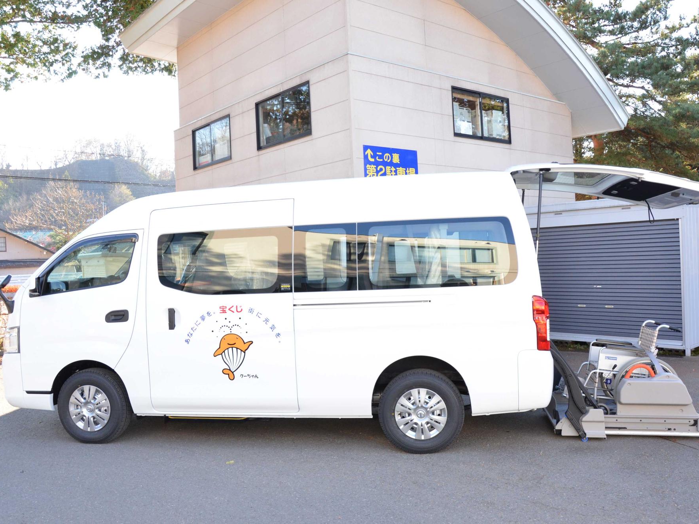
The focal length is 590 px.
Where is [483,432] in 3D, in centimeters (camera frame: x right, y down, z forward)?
(132, 168, 584)

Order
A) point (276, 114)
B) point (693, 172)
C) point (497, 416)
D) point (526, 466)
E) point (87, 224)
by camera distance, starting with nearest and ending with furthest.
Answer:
point (526, 466) → point (497, 416) → point (276, 114) → point (693, 172) → point (87, 224)

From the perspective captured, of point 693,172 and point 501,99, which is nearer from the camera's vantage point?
point 501,99

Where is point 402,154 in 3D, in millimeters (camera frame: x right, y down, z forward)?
(969, -1975, 10823)

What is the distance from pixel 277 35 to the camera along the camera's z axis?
1185 centimetres

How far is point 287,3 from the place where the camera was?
11.6m

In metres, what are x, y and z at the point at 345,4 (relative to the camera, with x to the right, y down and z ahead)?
(-0.08, -4.47, 10.27)

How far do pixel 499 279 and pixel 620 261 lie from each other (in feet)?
17.7

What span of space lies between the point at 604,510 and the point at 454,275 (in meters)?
2.15

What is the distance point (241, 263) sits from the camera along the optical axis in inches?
217

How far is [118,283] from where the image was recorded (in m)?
5.73

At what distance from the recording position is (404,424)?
17.1 ft

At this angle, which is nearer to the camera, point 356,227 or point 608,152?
point 356,227

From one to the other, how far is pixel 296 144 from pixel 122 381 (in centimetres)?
665

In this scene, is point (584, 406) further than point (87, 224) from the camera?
No

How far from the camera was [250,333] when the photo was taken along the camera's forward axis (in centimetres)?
539

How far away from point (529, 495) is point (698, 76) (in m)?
20.9

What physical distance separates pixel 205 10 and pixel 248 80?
2.02 meters

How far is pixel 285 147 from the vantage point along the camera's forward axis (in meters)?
11.6

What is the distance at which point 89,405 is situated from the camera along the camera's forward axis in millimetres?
5783

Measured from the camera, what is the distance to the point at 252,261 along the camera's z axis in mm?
5502

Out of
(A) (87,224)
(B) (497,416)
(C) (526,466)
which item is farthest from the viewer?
(A) (87,224)

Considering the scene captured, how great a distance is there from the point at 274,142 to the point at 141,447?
7.50 metres
